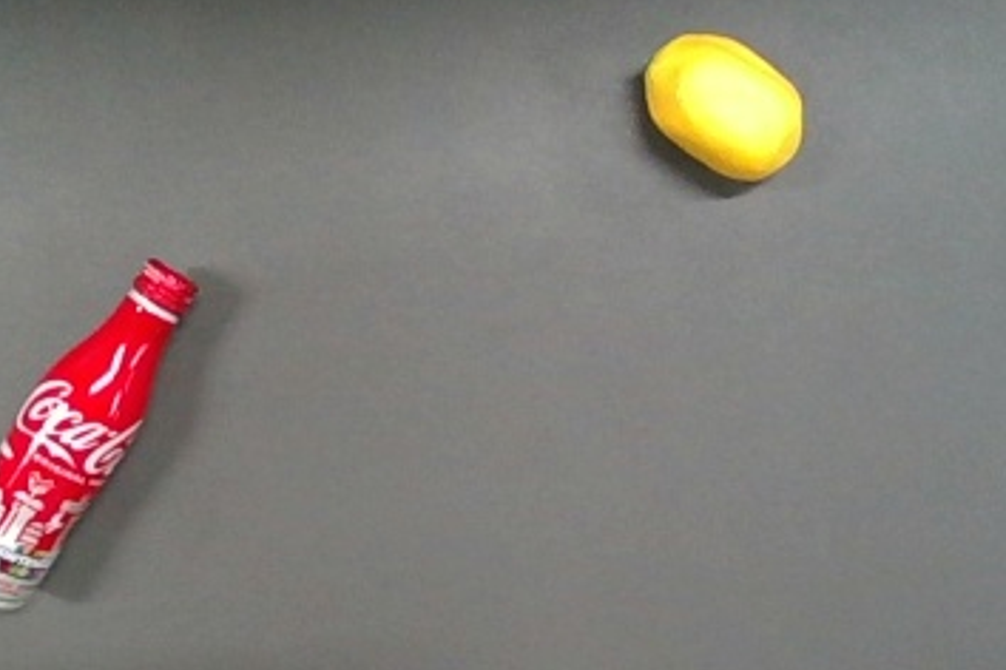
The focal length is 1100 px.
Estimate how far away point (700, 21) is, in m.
0.55
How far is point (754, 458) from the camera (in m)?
0.57
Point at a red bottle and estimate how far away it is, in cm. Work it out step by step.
Location: (75, 430)
Edges: (24, 404), (117, 464)
Size in pixels = sqrt((117 - 24)^2 + (464 - 404)^2) = 111 px
True size ≈ 5.3 cm
Distance from the camera = focal length * true size / size in pixels = 1100 * 5.3 / 111 = 52.5 cm
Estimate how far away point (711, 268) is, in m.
0.56
